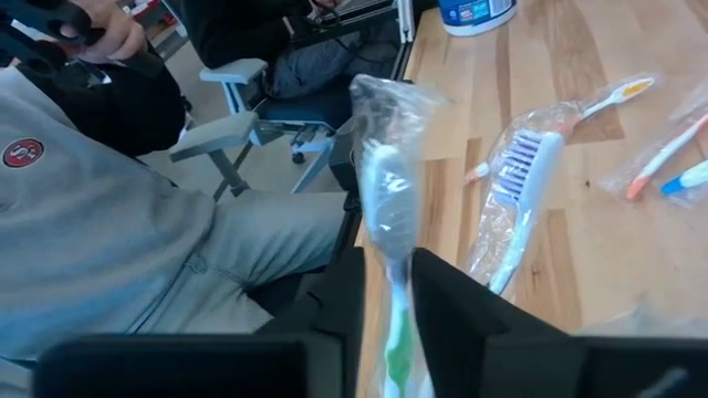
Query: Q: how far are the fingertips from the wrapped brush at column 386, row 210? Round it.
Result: 0.02 meters.
